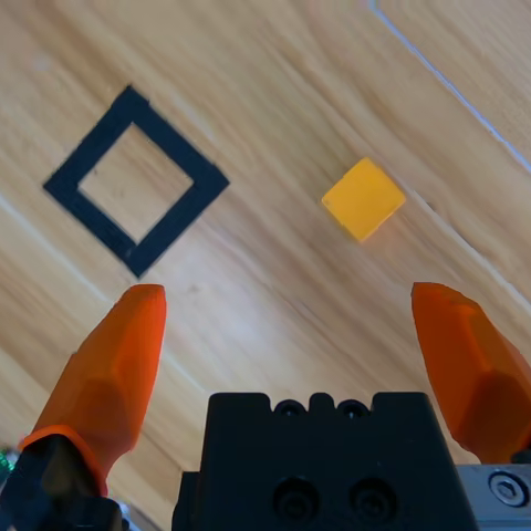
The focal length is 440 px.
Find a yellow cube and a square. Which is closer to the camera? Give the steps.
Yellow cube: at (364, 198), depth ≈ 27.4 cm
Square: at (131, 110), depth ≈ 31.5 cm
Depths: 27.4 < 31.5
Closer to the camera: yellow cube
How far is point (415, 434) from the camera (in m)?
0.075
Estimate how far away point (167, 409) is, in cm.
34.1
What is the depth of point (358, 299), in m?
0.322
